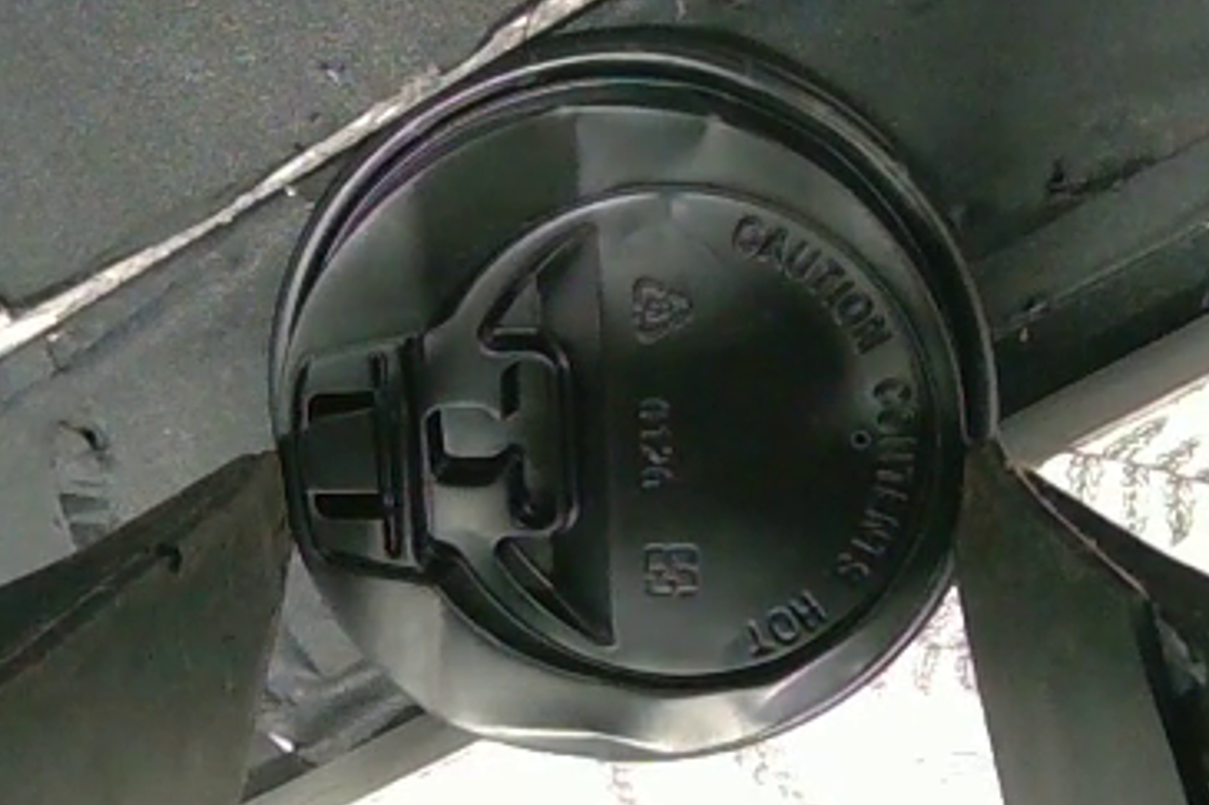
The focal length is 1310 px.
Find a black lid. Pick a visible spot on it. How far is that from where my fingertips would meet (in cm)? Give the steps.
Where the fingertips would meet: at (621, 483), depth: about 14.9 cm
Black lid: at (637, 392), depth: about 13.9 cm
Forward = object depth - fingertip depth = 13.9 - 14.9 = -1.0 cm
Right of the fingertips: about 0.2 cm
Down from the fingertips: about -1.1 cm
Total distance = sqrt(forward^2 + right^2 + down^2) = sqrt((-1.0)^2 + 0.2^2 + (-1.1)^2) = 1.5 cm
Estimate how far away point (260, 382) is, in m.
0.166
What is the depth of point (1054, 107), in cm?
15.5
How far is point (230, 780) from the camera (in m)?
0.127
